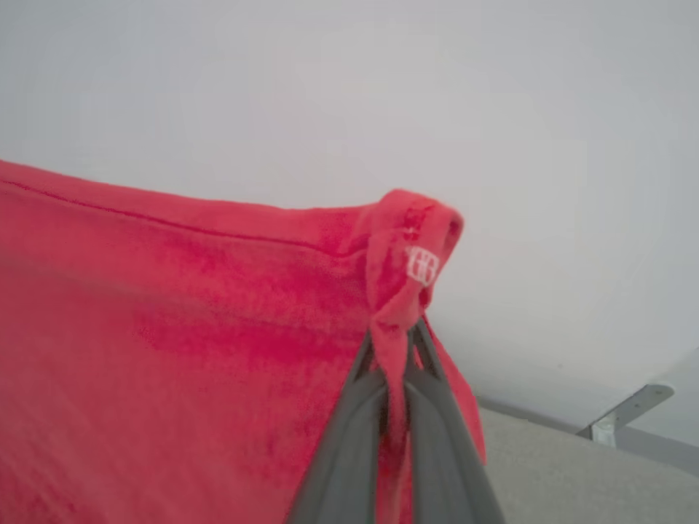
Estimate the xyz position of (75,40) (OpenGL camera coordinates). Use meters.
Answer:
(-0.237, 0.192, -0.324)

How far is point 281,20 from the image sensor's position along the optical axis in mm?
269

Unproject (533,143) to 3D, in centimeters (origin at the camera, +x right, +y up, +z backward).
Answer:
(15.2, 9.9, -28.3)

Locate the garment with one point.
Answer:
[140,327]

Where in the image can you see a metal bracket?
[620, 418]

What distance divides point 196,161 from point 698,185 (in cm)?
46.6

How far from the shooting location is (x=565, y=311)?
40.2 centimetres

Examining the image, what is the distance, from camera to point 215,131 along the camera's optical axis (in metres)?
0.354

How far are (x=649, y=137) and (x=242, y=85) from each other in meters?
0.334

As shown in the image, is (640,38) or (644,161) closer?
(640,38)

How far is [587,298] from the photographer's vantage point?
381mm

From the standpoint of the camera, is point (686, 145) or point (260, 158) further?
point (260, 158)

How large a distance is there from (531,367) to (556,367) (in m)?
0.032

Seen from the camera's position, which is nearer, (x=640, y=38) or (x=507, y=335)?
(x=640, y=38)

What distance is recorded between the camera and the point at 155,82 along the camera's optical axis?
0.334 m

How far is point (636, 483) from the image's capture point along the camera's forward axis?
0.334 meters

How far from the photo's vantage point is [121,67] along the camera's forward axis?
33.1cm

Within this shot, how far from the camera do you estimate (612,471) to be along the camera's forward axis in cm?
34.2

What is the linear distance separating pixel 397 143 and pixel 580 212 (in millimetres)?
183
